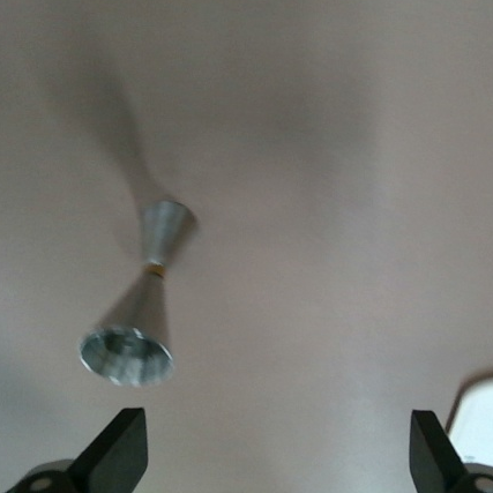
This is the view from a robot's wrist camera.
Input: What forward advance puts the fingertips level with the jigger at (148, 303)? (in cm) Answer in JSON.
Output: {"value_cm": 8.5}
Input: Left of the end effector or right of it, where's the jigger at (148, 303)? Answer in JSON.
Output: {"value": "left"}
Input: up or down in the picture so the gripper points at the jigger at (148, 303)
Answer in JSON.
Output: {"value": "up"}
